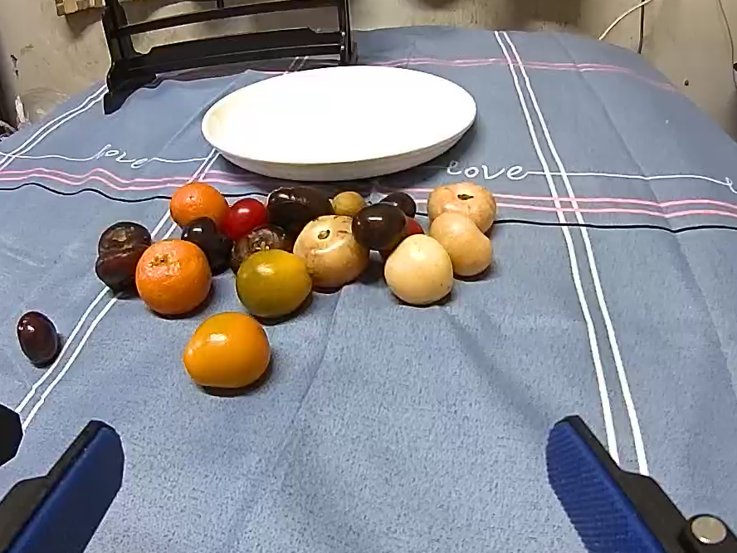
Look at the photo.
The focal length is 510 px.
will need to grip the pale yellow round fruit at (419, 272), how wide is it
[a] 11.7 inches
[b] 1.5 inches
[c] 5.9 inches
[d] 3.0 inches
[b]
What's the camera depth reading for the white plate at (341, 123)?
[a] 51.8 inches
[b] 19.5 inches
[c] 31.8 inches
[b]
If I'm looking through this camera, how far away is the red cherry tomato at (244, 217)?
[a] 19.0 inches
[b] 13.3 inches
[c] 9.3 inches
[d] 27.1 inches
[b]
